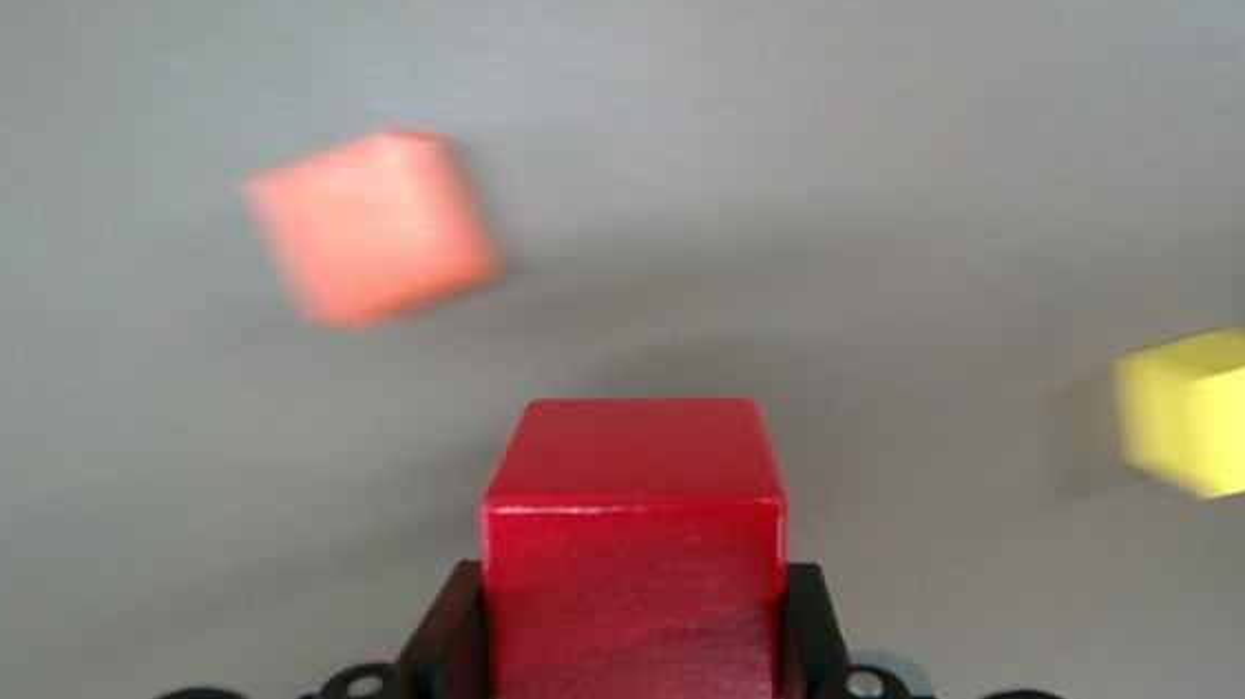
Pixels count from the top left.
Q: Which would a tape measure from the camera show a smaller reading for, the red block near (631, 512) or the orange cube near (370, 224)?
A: The red block.
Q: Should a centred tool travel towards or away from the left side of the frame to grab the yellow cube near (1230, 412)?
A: Away from.
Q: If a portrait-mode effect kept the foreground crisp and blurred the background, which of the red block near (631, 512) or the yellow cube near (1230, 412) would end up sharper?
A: The red block.
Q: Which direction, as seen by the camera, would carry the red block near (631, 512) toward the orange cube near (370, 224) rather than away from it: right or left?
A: Left.
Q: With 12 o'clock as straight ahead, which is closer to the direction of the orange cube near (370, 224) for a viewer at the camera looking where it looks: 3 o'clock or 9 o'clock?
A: 9 o'clock.
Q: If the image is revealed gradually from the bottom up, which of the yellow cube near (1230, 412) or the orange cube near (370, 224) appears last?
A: The orange cube.
